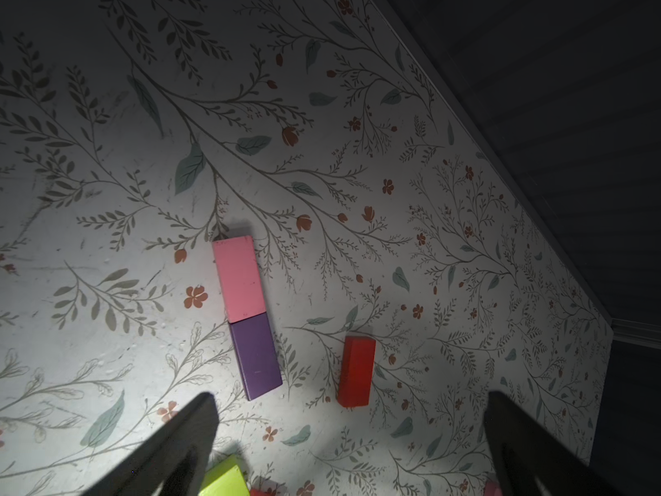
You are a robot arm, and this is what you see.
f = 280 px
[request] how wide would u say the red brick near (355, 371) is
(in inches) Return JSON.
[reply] {"result_in": 1.3}
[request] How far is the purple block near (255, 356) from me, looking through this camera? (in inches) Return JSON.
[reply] {"result_in": 8.6}
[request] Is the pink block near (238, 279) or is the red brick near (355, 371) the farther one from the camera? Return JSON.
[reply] {"result": "red brick"}
